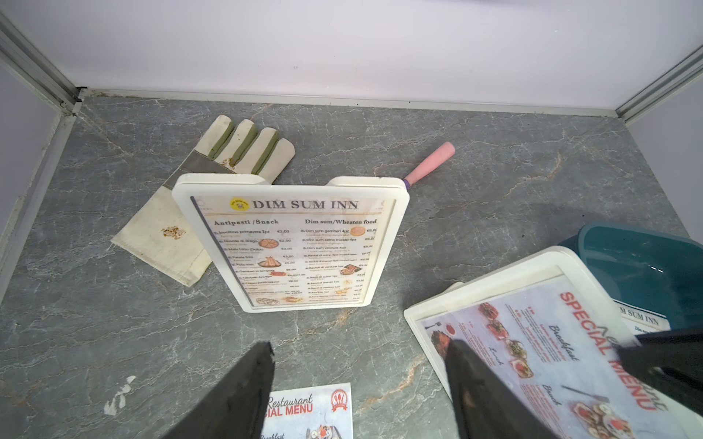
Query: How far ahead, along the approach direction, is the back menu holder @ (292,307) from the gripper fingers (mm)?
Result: 181 millimeters
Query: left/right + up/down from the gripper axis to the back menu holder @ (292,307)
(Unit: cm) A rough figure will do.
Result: 8 centimeters to the left, 16 centimeters down
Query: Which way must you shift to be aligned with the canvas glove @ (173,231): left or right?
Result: left
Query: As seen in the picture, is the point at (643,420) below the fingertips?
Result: yes
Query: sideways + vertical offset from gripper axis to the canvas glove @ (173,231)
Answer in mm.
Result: 259 millimeters to the left, 90 millimeters down
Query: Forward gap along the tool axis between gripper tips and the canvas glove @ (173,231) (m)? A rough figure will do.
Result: 0.24 meters
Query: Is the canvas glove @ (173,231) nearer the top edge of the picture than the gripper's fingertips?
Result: yes
